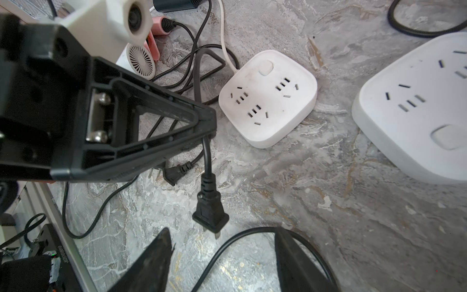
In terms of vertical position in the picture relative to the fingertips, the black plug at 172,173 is further up.
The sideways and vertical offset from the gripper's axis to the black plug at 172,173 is 7.3 cm left and 4.8 cm down.
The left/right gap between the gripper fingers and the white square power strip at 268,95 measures 5.0 cm right.
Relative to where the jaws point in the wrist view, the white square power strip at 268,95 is 5.0 cm up.
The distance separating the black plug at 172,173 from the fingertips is 15.1 cm.
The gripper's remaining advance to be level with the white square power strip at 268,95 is 13.1 cm.
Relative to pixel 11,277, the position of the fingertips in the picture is higher.
